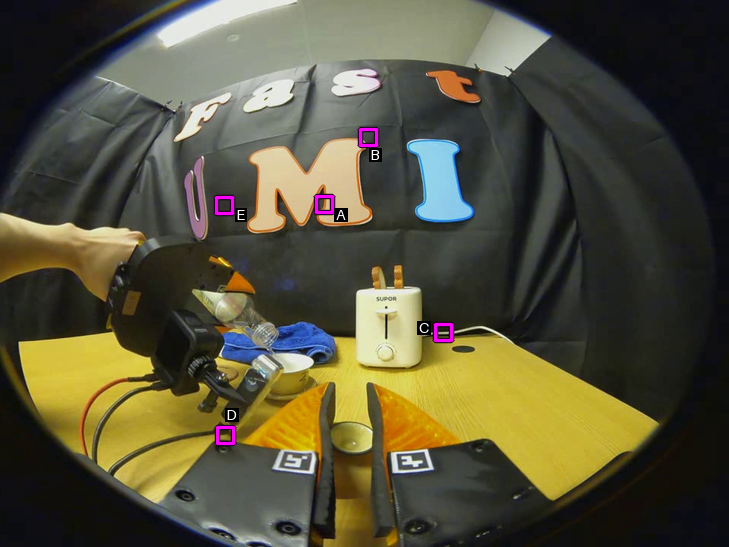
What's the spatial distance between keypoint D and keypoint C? 612 millimetres.
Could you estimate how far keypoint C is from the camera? 655 millimetres.
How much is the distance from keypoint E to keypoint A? 363 millimetres.
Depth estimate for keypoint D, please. 178 millimetres.
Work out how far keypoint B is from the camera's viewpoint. 646 millimetres.
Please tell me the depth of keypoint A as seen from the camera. 658 millimetres.
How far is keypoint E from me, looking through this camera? 693 millimetres.
